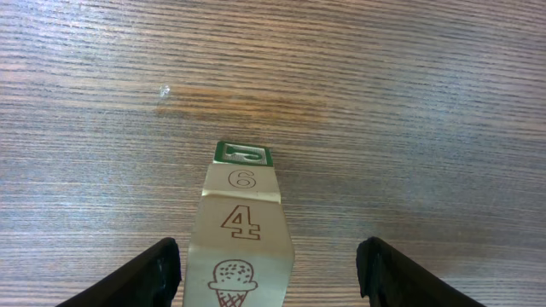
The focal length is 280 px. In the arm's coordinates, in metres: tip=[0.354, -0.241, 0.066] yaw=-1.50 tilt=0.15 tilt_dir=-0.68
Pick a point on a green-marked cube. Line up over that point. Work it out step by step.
Green-marked cube: pixel (243, 153)
Spot straight below the gripper: (271, 252)
Offset right in the picture: about -0.010 m
Offset up in the picture: about 0.014 m
Picture right, in the arm's axes = (cos(yaw), sin(yaw)) = (cos(-1.50), sin(-1.50)) = (0.071, -0.997)
Picture up, in the arm's axes = (-sin(yaw), cos(yaw)) = (0.997, 0.071)
Move = offset right * picture right + offset up * picture up = -0.010 * (0.071, -0.997) + 0.014 * (0.997, 0.071) = (0.013, 0.011) m
Target = tip + move = (0.354, -0.241) + (0.013, 0.011) = (0.367, -0.230) m
Length of the move = sqrt(0.013^2 + 0.011^2) = 0.017 m
Lined up to begin with (within 0.02 m)? 0.017 < 0.02, so yes
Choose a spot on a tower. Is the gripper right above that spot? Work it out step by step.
Tower: pixel (243, 223)
Spot straight below the gripper: (271, 252)
Offset right in the picture: about -0.010 m
Offset up in the picture: about 0.012 m
Picture right, in the arm's axes = (cos(yaw), sin(yaw)) = (cos(-1.50), sin(-1.50)) = (0.071, -0.997)
Picture up, in the arm's axes = (-sin(yaw), cos(yaw)) = (0.997, 0.071)
Move = offset right * picture right + offset up * picture up = -0.010 * (0.071, -0.997) + 0.012 * (0.997, 0.071) = (0.011, 0.011) m
Target = tip + move = (0.354, -0.241) + (0.011, 0.011) = (0.365, -0.230) m
Length of the move = sqrt(0.011^2 + 0.011^2) = 0.016 m
Lined up (within 0.02 m)? 0.016 < 0.02, so yes
